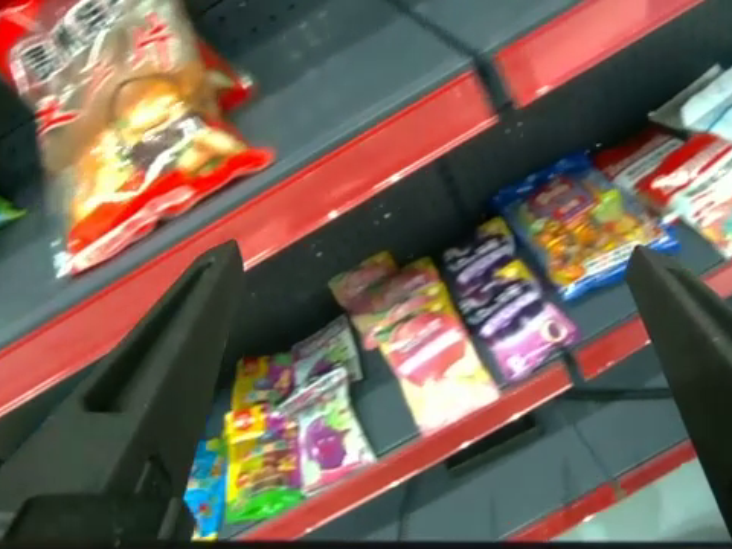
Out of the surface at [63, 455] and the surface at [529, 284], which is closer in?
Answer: the surface at [63, 455]
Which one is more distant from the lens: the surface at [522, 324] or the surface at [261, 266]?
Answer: the surface at [261, 266]
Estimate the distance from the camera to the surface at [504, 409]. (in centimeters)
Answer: 63.0 cm
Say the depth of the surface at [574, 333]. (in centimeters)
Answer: 62.1 cm
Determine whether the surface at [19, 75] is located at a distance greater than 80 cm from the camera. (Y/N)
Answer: N
